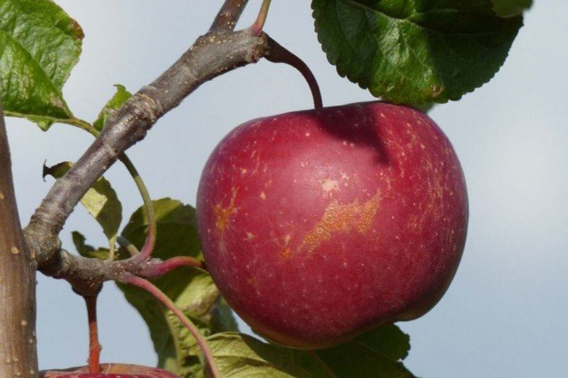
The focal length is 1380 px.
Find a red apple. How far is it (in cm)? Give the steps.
Pixel: (332, 219)
Opposite edges: (203, 251), (464, 189)
Size in pixels = sqrt((464 - 203)^2 + (251 - 189)^2) = 268 px
Real size ≈ 7.7 cm
Depth = focal length * real size / size in pixels = 1380 * 7.7 / 268 = 39.6 cm
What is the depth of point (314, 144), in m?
0.393
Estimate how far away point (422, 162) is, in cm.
40.1
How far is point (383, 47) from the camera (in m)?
0.414
